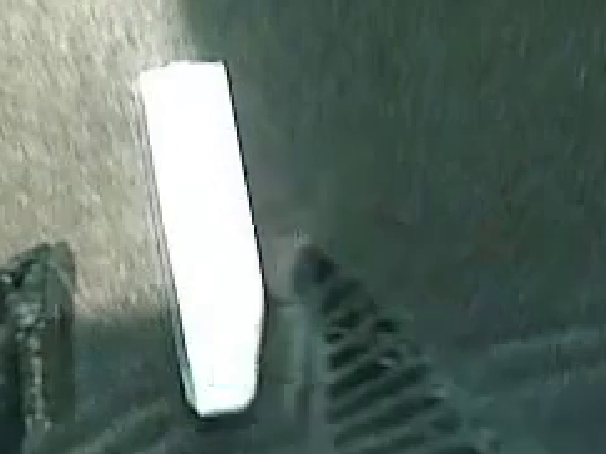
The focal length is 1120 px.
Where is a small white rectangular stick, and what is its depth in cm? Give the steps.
Pixel: (203, 342)
Endpoints: (182, 62), (234, 412)
Apparent size = √((234 − 182)² + (412 − 62)²) = 354 px
Physical size ≈ 7.1 cm
Distance from the camera = focal length × physical size / apparent size = 1120 × 7.1 / 354 = 22.5 cm
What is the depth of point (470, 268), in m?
0.23
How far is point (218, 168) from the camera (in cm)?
22.9
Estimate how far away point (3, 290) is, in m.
0.13
